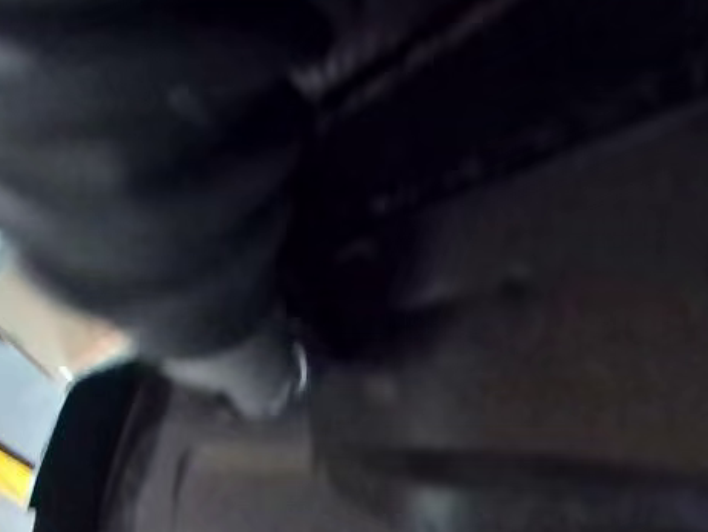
depth of the surface at (629, 477) - 0.080 m
the surface at (454, 528) observed depth - 0.089 m
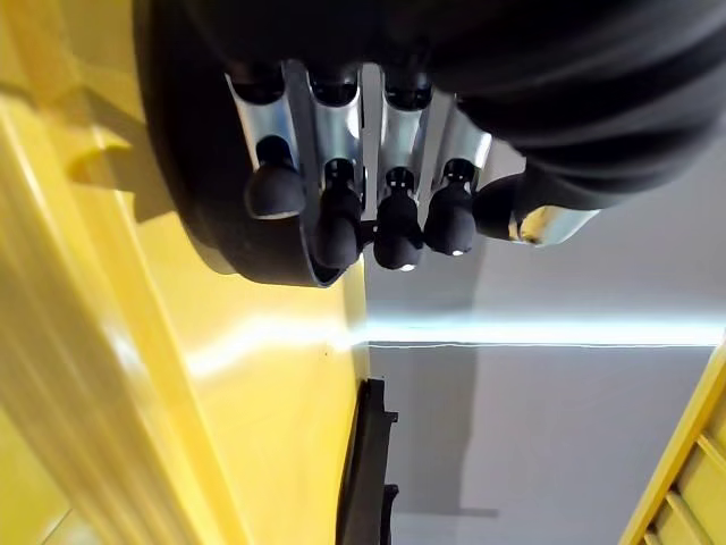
depth of the surface at (482, 517) - 1.207 m
the surface at (281, 208) observed depth - 0.102 m
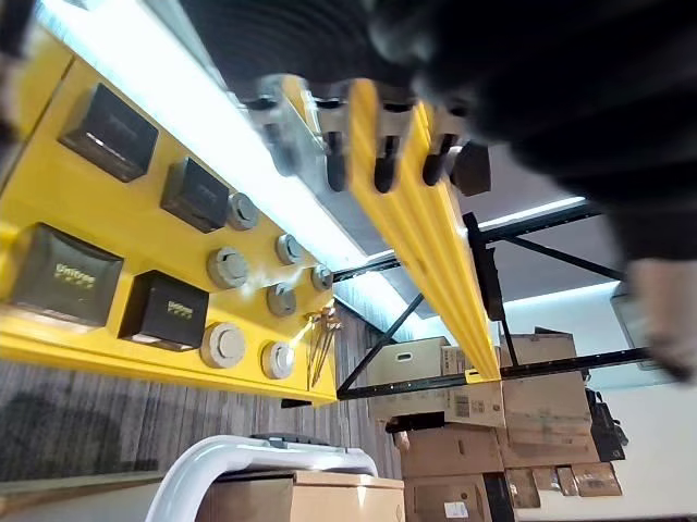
depth of the surface at (407, 133) - 0.119 m
the surface at (433, 75) observed depth - 0.061 m
